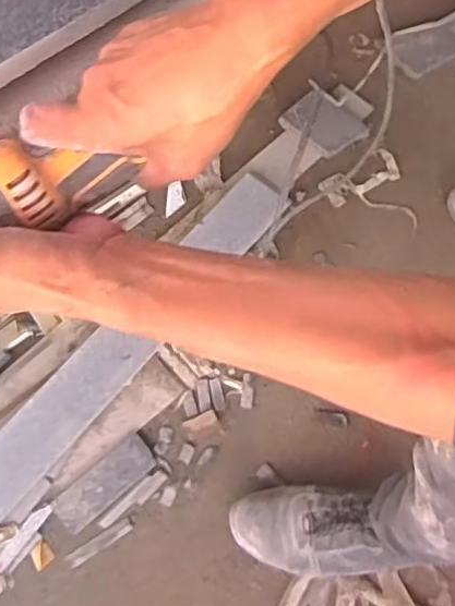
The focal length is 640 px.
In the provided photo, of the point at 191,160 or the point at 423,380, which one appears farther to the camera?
the point at 191,160

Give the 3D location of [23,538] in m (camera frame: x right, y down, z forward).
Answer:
(-0.328, 0.371, 1.047)

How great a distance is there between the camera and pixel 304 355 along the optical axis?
32.9 centimetres

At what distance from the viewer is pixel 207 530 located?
1.083 m

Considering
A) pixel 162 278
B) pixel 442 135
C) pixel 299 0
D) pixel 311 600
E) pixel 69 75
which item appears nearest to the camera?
pixel 299 0

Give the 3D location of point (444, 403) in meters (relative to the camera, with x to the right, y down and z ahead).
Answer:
(0.099, 0.045, 0.314)

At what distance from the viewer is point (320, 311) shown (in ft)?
1.096

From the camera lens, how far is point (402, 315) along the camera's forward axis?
328 millimetres

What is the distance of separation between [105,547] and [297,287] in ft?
2.785

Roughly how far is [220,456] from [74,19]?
84.9cm

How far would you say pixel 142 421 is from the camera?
1.122 m

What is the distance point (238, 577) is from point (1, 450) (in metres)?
0.424

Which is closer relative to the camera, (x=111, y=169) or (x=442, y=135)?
(x=111, y=169)

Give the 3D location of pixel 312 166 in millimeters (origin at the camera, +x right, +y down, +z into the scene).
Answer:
(172, -283, 1303)

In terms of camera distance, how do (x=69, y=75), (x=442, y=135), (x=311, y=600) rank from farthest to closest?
1. (x=442, y=135)
2. (x=311, y=600)
3. (x=69, y=75)

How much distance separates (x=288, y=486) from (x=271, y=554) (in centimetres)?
10.5

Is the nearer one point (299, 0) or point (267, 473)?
point (299, 0)

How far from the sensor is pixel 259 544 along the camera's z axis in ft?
3.337

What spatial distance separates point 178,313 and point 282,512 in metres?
0.747

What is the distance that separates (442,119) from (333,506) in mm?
813

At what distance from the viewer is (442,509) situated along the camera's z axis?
71.3 centimetres

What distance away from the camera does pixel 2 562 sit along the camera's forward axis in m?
1.030

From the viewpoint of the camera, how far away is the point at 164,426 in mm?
1126
